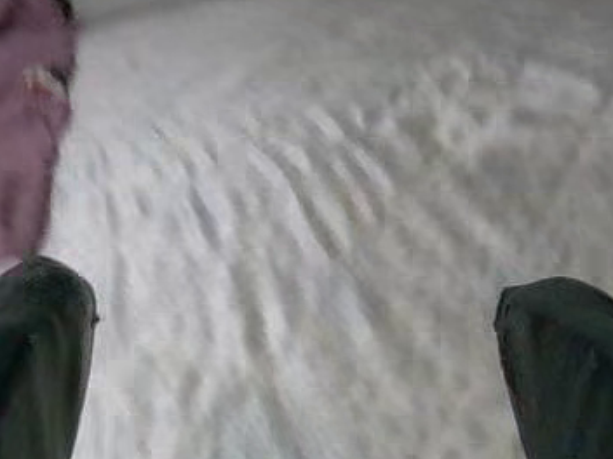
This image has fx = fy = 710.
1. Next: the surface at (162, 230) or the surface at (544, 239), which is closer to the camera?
Between the surface at (544, 239) and the surface at (162, 230), the nearer to the camera turns out to be the surface at (544, 239).
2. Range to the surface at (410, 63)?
Looking through the camera, the surface at (410, 63) is about 32.0 inches away.
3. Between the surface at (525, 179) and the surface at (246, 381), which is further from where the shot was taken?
Between the surface at (246, 381) and the surface at (525, 179), the object deeper in the scene is the surface at (525, 179).
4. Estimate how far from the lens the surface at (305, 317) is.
Relative to the camera, the surface at (305, 317) sits at a depth of 16.1 inches.
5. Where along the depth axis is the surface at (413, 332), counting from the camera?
The distance from the camera to the surface at (413, 332) comes out to 15.0 inches.
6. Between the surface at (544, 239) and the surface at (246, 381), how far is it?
The surface at (544, 239) lies at a distance from the surface at (246, 381) of about 8.1 inches.
